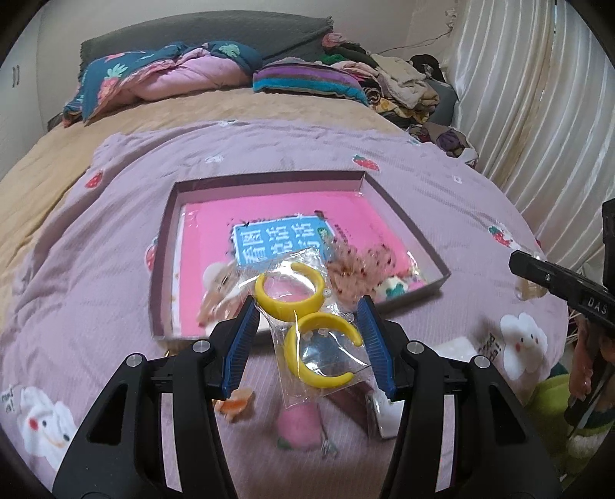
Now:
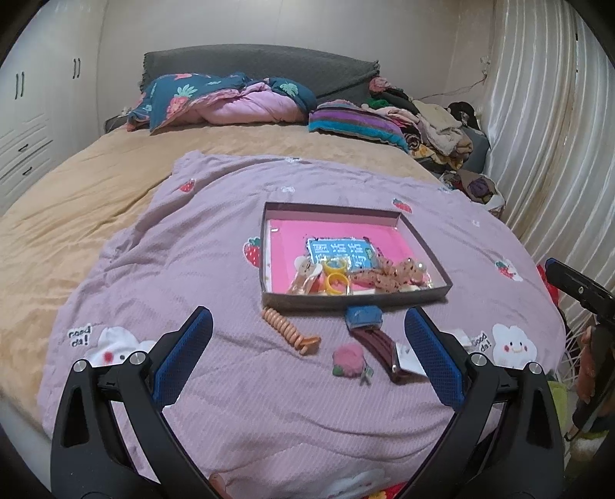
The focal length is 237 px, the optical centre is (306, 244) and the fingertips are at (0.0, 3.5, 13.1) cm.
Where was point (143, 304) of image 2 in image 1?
[45, 354]
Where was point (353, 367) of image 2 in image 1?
[307, 441]
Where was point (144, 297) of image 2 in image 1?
[45, 344]
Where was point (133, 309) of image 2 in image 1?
[39, 362]
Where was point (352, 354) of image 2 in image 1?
[301, 426]
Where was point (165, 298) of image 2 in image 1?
[63, 343]
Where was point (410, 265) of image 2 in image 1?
[386, 258]
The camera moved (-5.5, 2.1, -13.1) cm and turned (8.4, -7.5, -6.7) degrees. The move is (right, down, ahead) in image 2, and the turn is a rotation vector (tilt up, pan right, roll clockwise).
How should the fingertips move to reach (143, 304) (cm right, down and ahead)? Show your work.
Same point in image 1: (45, 354)
Lens distortion: too large to triangulate
Depth ≈ 25.8 cm
Right of the camera ≈ -22.2 cm
Down from the camera ≈ 8.1 cm
From the fingertips = (right, down, depth) - fingertips = (-22.2, 8.1, 25.8) - (0.0, 3.5, 13.1) = (-22.2, 4.6, 12.7) cm
If I closed now, would that point be between the fingertips? no
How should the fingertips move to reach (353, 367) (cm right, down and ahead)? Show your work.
Same point in image 1: (307, 441)
Lens distortion: too large to triangulate
Depth ≈ 23.3 cm
Right of the camera ≈ 5.1 cm
Down from the camera ≈ 13.5 cm
From the fingertips = (right, down, depth) - fingertips = (5.1, 13.5, 23.3) - (0.0, 3.5, 13.1) = (5.1, 10.0, 10.2) cm
If I closed now, would that point be between the fingertips? no
